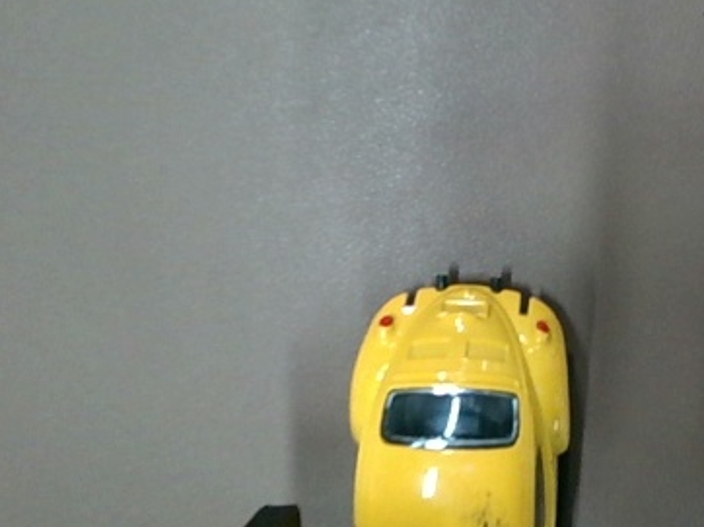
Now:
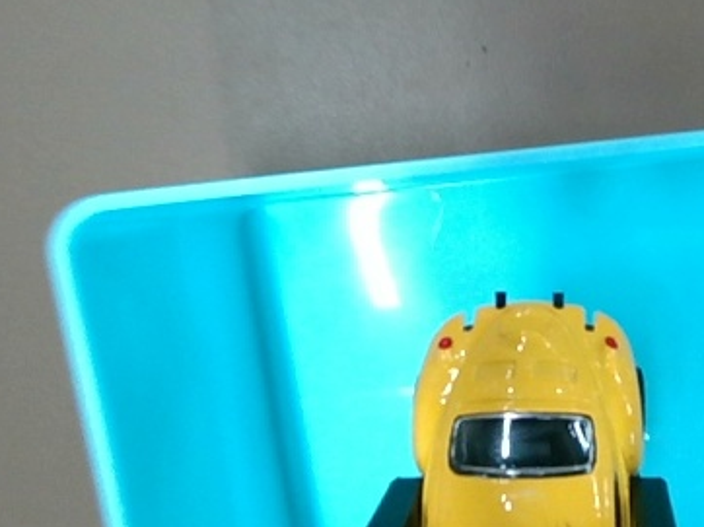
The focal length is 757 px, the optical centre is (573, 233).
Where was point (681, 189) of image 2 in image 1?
out of view
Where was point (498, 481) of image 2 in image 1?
moved
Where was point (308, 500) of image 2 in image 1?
out of view
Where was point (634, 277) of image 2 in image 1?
out of view
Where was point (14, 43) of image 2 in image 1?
out of view
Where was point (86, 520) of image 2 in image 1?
out of view
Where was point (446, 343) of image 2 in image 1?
moved
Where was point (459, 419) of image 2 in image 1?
moved
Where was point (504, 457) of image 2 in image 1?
moved
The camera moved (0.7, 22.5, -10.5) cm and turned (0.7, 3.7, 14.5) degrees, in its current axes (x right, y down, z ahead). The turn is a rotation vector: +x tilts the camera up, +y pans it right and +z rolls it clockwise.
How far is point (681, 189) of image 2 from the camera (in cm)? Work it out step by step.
In image 1: out of view, so can't triangulate
Estimated depth ≈ 29.8 cm
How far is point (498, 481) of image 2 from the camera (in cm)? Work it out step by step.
In image 1: it moved, so can't triangulate
Estimated depth ≈ 13.3 cm
